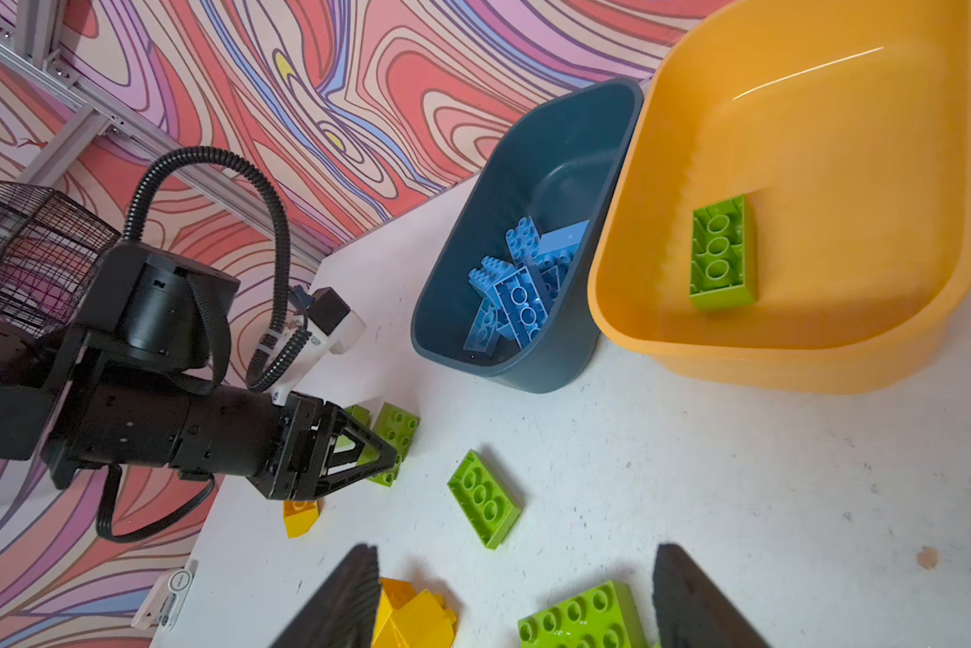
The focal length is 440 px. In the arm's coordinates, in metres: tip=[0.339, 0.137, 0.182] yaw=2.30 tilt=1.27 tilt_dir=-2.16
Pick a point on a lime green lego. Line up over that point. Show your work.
Lime green lego: at (584, 637)
Spot straight below the gripper: (744, 646)
Error right in the image: about -0.070 m
Error up in the image: about 0.007 m
Image right, in the arm's axes = (cos(yaw), sin(yaw)) = (cos(2.30), sin(2.30)) = (-0.666, 0.746)
Image up, in the arm's axes = (-sin(yaw), cos(yaw)) = (-0.746, -0.666)
Move = error right * image right + error up * image up = -0.070 * (-0.666, 0.746) + 0.007 * (-0.746, -0.666) = (0.041, -0.057) m
Target = tip + move = (0.339, 0.137) + (0.041, -0.057) = (0.380, 0.080) m
Distance to move = sqrt(0.041^2 + (-0.057)^2) = 0.070 m
Lined up before the move (within 0.02 m)? 0.070 >= 0.02, so no
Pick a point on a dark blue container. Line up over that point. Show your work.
Dark blue container: at (549, 175)
Spot straight below the gripper: (744, 646)
Error right in the image: about -0.057 m
Error up in the image: about 0.376 m
Image right, in the arm's axes = (cos(yaw), sin(yaw)) = (cos(2.30), sin(2.30)) = (-0.666, 0.746)
Image up, in the arm's axes = (-sin(yaw), cos(yaw)) = (-0.746, -0.666)
Move = error right * image right + error up * image up = -0.057 * (-0.666, 0.746) + 0.376 * (-0.746, -0.666) = (-0.243, -0.293) m
Target = tip + move = (0.339, 0.137) + (-0.243, -0.293) = (0.096, -0.156) m
Distance to move = sqrt((-0.243)^2 + (-0.293)^2) = 0.381 m
Lined up before the move (within 0.02 m)? 0.381 >= 0.02, so no
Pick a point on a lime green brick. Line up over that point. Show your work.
Lime green brick: at (725, 238)
Spot straight below the gripper: (744, 646)
Error right in the image: about 0.062 m, after correcting for the viewing angle (in raw pixels, the point is left of the landing spot)
Error up in the image: about 0.183 m
Image right, in the arm's axes = (cos(yaw), sin(yaw)) = (cos(2.30), sin(2.30)) = (-0.666, 0.746)
Image up, in the arm's axes = (-sin(yaw), cos(yaw)) = (-0.746, -0.666)
Move = error right * image right + error up * image up = 0.062 * (-0.666, 0.746) + 0.183 * (-0.746, -0.666) = (-0.178, -0.076) m
Target = tip + move = (0.339, 0.137) + (-0.178, -0.076) = (0.161, 0.061) m
Distance to move = sqrt((-0.178)^2 + (-0.076)^2) = 0.194 m
Lined up before the move (within 0.02 m)? 0.194 >= 0.02, so no
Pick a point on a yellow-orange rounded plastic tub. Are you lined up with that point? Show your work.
Yellow-orange rounded plastic tub: at (817, 104)
Spot straight below the gripper: (744, 646)
Error right in the image: about 0.145 m
Error up in the image: about 0.266 m
Image right, in the arm's axes = (cos(yaw), sin(yaw)) = (cos(2.30), sin(2.30)) = (-0.666, 0.746)
Image up, in the arm's axes = (-sin(yaw), cos(yaw)) = (-0.746, -0.666)
Move = error right * image right + error up * image up = 0.145 * (-0.666, 0.746) + 0.266 * (-0.746, -0.666) = (-0.295, -0.069) m
Target = tip + move = (0.339, 0.137) + (-0.295, -0.069) = (0.044, 0.068) m
Distance to move = sqrt((-0.295)^2 + (-0.069)^2) = 0.303 m
Lined up (within 0.02 m)? 0.303 >= 0.02, so no
